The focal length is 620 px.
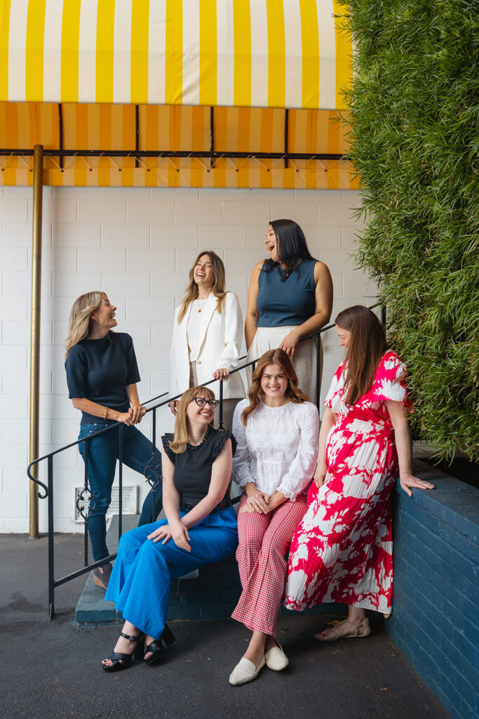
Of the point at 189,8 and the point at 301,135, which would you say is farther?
the point at 301,135

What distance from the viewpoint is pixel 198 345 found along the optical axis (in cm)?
336

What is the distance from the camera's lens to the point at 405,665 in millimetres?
2615

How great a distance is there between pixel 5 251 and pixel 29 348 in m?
0.75

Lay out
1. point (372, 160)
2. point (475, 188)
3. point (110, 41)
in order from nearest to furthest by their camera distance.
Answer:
1. point (475, 188)
2. point (372, 160)
3. point (110, 41)

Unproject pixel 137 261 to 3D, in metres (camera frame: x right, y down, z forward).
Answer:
(-0.77, -0.74, 4.71)

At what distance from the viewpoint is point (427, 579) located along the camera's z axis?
7.95 feet

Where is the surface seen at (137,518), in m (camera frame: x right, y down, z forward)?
(-0.74, 1.15, 4.48)

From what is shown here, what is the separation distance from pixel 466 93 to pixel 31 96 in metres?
2.27

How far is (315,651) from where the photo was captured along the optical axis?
9.05 feet

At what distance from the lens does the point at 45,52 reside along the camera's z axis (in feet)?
10.6

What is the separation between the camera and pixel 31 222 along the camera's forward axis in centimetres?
466

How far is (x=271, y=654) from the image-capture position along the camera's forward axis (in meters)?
2.61

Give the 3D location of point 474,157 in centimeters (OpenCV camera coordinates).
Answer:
(75, -65, 198)

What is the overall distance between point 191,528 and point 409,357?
1.30 m

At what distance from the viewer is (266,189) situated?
15.5 feet

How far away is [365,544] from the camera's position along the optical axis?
280 cm

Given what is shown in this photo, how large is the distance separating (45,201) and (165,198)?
2.95 ft

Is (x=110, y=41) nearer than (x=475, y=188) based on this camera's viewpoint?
No

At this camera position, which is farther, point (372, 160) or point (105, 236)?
point (105, 236)

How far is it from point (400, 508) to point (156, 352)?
2519 mm

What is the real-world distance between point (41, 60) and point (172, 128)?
150 centimetres

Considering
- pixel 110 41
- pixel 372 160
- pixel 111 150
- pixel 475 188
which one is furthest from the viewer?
pixel 111 150
